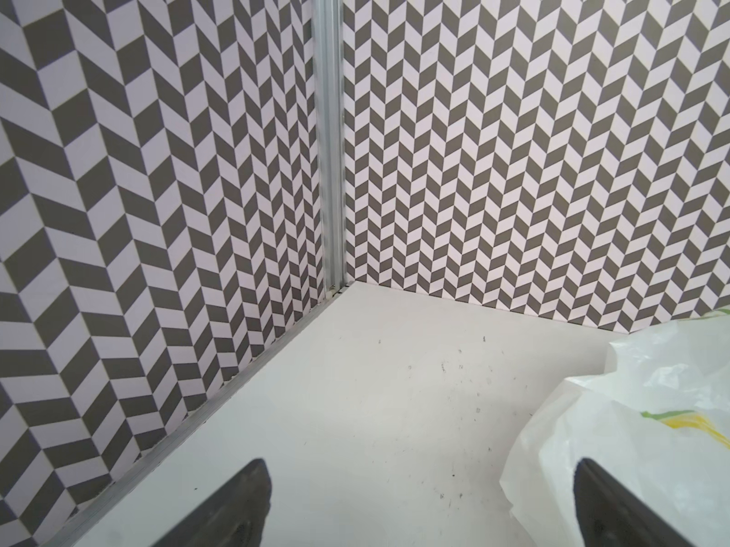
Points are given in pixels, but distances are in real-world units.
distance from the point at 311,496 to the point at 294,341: 178 mm
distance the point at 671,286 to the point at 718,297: 64 mm
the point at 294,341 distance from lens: 381 mm
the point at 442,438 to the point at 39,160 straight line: 344 mm
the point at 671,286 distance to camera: 426 mm
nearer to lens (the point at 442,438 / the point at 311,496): the point at 311,496
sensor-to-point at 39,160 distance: 217 mm
